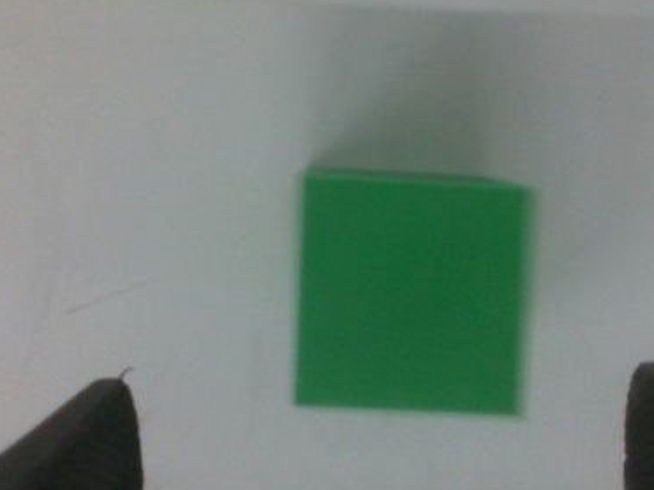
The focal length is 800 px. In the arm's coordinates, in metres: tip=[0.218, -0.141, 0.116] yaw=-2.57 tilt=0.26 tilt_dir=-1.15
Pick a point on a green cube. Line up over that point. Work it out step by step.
Green cube: at (411, 289)
Going straight down, the gripper lands at: (374, 340)
Error right in the picture: about 0.008 m
Error up in the picture: about 0.010 m
Picture right, in the arm's axes = (cos(yaw), sin(yaw)) = (cos(-2.57), sin(-2.57)) = (-0.841, -0.541)
Picture up, in the arm's axes = (-sin(yaw), cos(yaw)) = (0.541, -0.841)
Move = error right * picture right + error up * picture up = 0.008 * (-0.841, -0.541) + 0.010 * (0.541, -0.841) = (-0.001, -0.013) m
New position = tip + move = (0.218, -0.141) + (-0.001, -0.013) = (0.217, -0.154) m
Length of the move = sqrt((-0.001)^2 + (-0.013)^2) = 0.013 m
Lined up before moving (within 0.02 m)? 0.013 < 0.02, so yes
